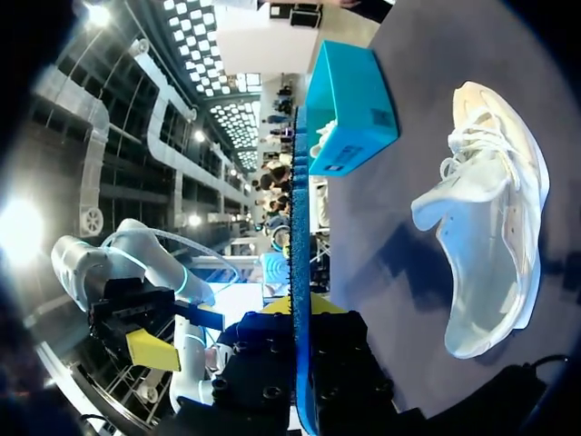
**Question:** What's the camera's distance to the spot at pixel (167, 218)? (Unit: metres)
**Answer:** 5.56 metres

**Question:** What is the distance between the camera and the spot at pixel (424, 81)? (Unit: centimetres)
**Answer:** 22 centimetres

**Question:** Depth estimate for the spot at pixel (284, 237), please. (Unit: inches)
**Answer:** 134 inches

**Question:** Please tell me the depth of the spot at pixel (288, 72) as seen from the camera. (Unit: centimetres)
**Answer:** 449 centimetres

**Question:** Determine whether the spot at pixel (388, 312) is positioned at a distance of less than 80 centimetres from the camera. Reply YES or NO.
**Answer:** YES

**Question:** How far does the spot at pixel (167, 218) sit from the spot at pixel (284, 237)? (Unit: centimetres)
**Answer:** 501 centimetres

